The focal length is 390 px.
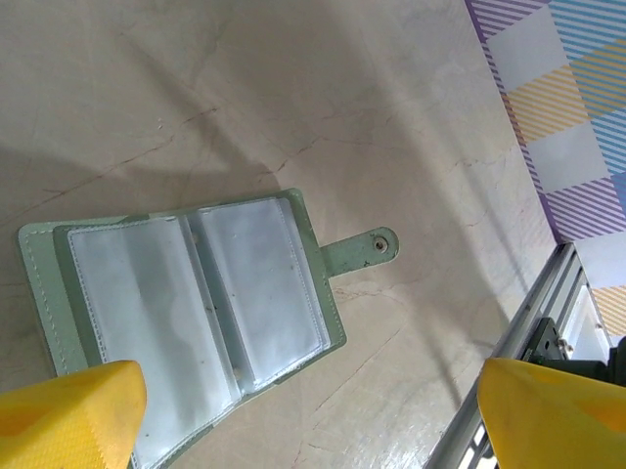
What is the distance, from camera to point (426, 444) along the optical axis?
0.286 m

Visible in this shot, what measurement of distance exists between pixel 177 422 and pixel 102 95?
155 millimetres

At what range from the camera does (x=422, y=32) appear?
0.430 meters

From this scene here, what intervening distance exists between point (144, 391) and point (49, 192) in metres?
0.113

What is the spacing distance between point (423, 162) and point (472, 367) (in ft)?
0.645

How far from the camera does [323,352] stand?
231mm

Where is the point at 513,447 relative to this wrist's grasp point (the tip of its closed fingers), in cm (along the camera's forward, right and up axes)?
(-1.3, 4.2, -0.9)

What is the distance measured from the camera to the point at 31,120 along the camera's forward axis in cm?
16.3

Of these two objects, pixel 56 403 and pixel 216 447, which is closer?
pixel 56 403

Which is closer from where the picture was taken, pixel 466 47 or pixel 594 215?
pixel 466 47

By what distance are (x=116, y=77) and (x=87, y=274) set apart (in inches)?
4.17

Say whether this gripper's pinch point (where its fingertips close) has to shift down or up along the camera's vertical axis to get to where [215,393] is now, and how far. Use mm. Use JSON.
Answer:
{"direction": "down", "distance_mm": 38}

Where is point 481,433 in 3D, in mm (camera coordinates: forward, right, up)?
(339, 155, -176)

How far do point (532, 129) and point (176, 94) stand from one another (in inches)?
23.55

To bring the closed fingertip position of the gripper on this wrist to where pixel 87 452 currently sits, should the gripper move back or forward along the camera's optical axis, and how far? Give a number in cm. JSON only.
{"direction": "back", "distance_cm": 2.2}

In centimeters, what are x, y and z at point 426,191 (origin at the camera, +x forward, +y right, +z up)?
(36.2, 11.3, 4.1)

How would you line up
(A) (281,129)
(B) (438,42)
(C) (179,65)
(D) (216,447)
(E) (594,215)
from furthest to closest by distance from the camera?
(E) (594,215), (B) (438,42), (A) (281,129), (C) (179,65), (D) (216,447)

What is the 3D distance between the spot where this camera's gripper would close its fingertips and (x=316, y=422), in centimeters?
15.2

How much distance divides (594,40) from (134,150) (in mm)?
632

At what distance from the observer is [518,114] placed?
0.617m

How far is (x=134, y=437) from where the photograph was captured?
89 mm

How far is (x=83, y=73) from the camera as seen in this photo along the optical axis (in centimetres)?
18.1

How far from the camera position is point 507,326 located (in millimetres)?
413

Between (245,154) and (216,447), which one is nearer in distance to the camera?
(216,447)

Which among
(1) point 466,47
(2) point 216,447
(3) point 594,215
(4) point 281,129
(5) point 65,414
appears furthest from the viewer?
(3) point 594,215

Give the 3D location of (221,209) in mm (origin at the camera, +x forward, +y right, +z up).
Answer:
(205, -46, 14)

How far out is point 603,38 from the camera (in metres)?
0.519
